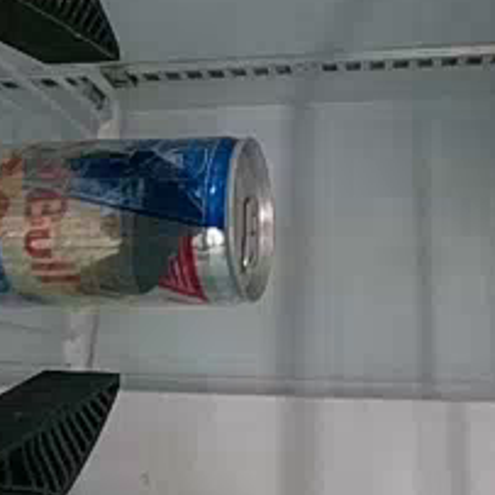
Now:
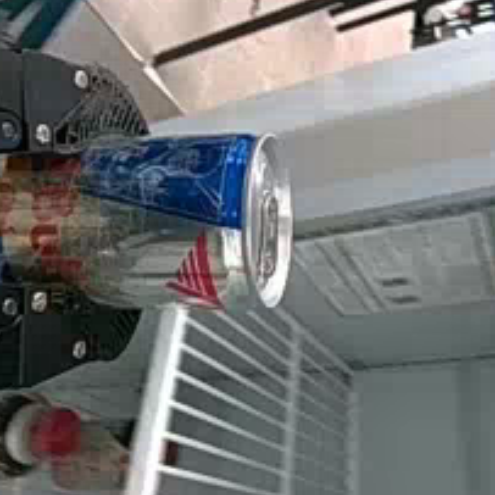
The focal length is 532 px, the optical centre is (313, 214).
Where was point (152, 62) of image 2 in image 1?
out of view
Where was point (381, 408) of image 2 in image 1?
hidden
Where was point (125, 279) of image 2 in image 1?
moved
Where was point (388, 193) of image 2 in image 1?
out of view
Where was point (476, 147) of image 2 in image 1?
out of view
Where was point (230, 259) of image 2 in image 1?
moved
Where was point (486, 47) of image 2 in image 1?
out of view
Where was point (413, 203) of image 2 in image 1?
out of view
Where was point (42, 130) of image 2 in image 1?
moved
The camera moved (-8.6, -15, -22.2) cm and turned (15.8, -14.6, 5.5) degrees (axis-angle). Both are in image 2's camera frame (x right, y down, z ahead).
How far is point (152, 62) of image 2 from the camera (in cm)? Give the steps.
Match in image 1: out of view, so can't triangulate
Depth by eye ≈ 126.3 cm
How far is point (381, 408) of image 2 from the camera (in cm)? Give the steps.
Match in image 1: hidden, so can't triangulate
Depth by eye ≈ 58.0 cm
